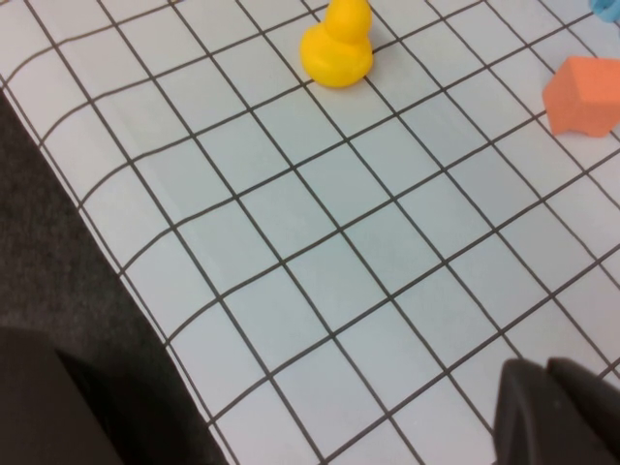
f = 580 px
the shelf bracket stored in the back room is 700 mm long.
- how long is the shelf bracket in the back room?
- the shelf bracket is 700 mm long.
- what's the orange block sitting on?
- the white surface with black grid lines
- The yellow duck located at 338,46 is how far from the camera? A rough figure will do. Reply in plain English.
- That's 36cm.
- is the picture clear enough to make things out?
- yes, it's a bit soft and grainy but the main things are easy to make out.
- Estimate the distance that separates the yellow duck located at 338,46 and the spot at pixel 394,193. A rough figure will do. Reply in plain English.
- ~10cm
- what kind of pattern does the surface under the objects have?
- it's white with a grid of black lines.
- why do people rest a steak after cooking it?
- resting lets the juices settle back into the meat so fewer run out when it's cut.
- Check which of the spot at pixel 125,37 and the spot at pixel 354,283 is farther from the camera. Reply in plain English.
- The spot at pixel 125,37, by depth.
